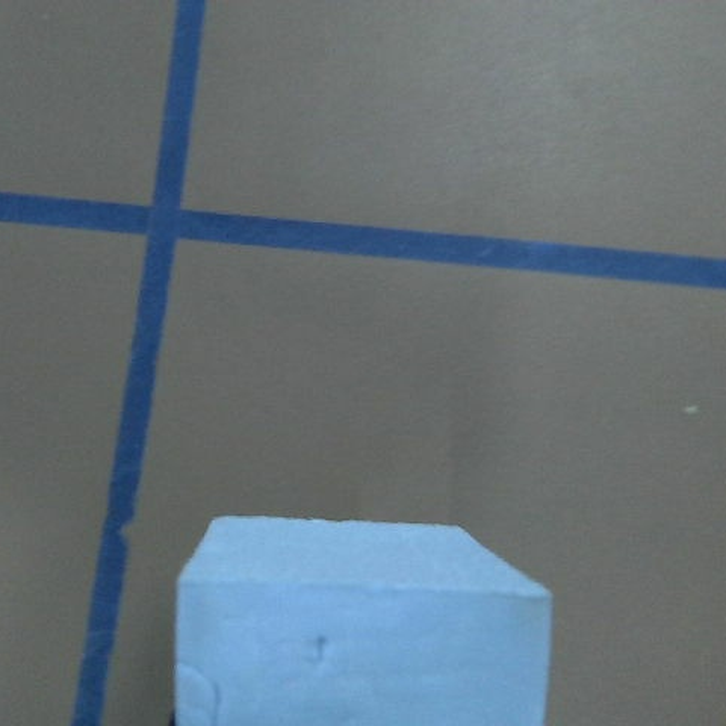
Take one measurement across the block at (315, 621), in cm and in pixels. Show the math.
True size ≈ 6.6 cm
Endpoints: (177, 621), (549, 621)
Apparent size = 549 - 177 = 372 px
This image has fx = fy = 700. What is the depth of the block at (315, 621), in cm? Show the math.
Depth = focal length × true size / apparent size = 700 × 6.6 / 372 = 12.4 cm
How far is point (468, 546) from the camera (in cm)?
15.3
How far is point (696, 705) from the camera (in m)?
0.218
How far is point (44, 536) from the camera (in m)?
0.227
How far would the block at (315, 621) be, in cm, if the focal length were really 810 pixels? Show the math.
Depth = focal length × true size / apparent size = 810 × 6.6 / 372 = 14.4 cm
